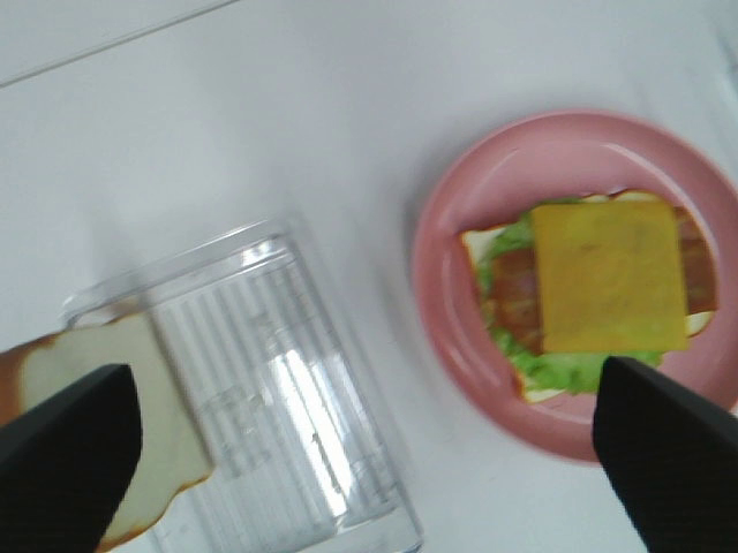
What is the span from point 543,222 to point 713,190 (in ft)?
0.346

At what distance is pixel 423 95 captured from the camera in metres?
0.366

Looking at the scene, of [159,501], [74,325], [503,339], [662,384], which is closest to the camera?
[662,384]

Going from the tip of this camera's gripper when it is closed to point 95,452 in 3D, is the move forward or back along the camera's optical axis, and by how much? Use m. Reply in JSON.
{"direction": "back", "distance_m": 0.019}

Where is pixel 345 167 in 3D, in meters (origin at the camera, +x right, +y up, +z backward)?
(-0.014, 0.053, -0.362)

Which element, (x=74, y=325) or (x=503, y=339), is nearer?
(x=503, y=339)

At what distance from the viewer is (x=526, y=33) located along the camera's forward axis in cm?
37.0

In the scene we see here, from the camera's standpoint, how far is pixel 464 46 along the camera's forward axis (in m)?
0.369

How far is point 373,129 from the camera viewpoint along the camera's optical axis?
14.33 inches

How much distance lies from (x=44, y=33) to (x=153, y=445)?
26.6 cm

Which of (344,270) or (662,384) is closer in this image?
(662,384)

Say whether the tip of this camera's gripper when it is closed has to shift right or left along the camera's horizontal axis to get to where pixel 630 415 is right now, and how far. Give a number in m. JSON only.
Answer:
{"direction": "right", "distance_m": 0.049}

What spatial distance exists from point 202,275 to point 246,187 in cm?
6.2

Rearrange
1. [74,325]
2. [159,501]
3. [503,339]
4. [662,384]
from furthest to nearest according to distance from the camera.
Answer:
[74,325] → [503,339] → [159,501] → [662,384]

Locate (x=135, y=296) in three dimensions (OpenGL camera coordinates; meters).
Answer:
(-0.143, -0.028, -0.354)

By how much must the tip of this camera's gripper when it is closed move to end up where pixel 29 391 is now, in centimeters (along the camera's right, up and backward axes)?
(-13.4, -2.4, -10.7)

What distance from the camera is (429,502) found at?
0.347 meters

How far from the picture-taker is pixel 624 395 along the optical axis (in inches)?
4.32

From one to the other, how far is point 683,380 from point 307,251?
0.241 metres

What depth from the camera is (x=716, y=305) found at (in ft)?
1.052

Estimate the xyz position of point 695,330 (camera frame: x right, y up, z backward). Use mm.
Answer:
(189, -46, -330)

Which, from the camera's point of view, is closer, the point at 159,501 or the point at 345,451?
the point at 159,501

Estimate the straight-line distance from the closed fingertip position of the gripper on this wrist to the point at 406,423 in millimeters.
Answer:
243

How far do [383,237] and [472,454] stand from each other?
0.471 feet

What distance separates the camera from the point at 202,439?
0.348 metres

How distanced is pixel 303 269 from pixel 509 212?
13.3cm

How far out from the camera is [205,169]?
360 mm
